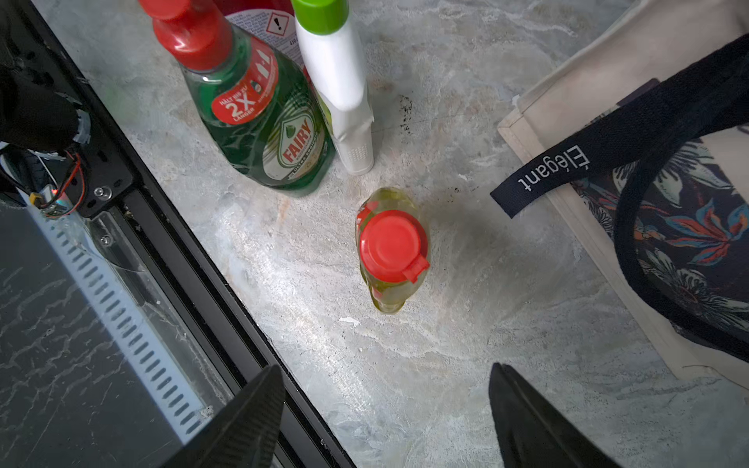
(1) Which way sideways should the red cap at (190, 26) move so that it sits halfway across the photo horizontally?
Options: left | right
Solution: right
(2) Can you confirm whether the gripper is to the right of the white bottle?
Options: Yes | No
Solution: Yes
(3) In the direction the gripper is pointing, would moving 200 mm leave the fingertips short of the white bottle?
Options: Yes | No
Solution: No
(4) Hey, if I want the gripper to line up with the white bottle, should it head down or up in the picture?
Options: up | down
Solution: up
(5) Up or down: which image direction moves the gripper toward the red cap at (190, 26)?
Options: down | up
Solution: up
